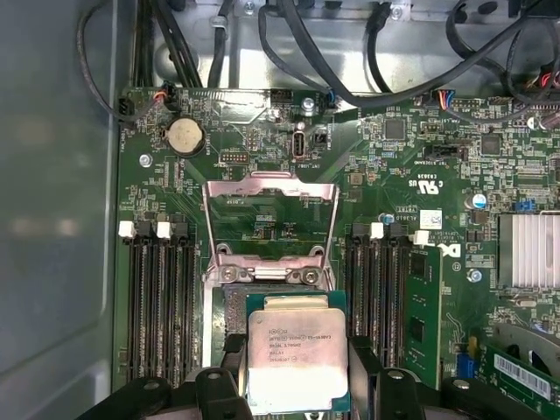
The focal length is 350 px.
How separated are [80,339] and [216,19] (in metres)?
0.200

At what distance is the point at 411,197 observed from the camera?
204 mm

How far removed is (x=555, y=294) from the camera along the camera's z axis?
0.669 feet

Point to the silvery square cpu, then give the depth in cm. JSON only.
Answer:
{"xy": [296, 353], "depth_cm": 15.1}

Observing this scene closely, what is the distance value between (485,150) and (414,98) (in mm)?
53

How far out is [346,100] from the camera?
186 mm

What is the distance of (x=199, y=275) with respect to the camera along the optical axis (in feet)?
0.658

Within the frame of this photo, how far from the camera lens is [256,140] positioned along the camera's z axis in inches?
8.05

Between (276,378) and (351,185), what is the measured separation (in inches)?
4.42

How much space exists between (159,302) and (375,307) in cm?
12.5

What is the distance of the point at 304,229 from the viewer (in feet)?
0.666

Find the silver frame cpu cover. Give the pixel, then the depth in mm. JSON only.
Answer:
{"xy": [269, 219], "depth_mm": 203}

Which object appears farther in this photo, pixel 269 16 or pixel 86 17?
pixel 269 16

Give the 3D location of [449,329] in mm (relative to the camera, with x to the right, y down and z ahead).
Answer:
(101, 68, 203)

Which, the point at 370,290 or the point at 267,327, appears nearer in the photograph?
the point at 267,327

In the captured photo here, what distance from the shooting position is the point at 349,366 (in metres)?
0.148

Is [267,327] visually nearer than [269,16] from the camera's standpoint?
Yes

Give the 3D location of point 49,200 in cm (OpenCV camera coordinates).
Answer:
(-9.7, -0.6, 14.5)

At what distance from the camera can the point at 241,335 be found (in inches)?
5.83
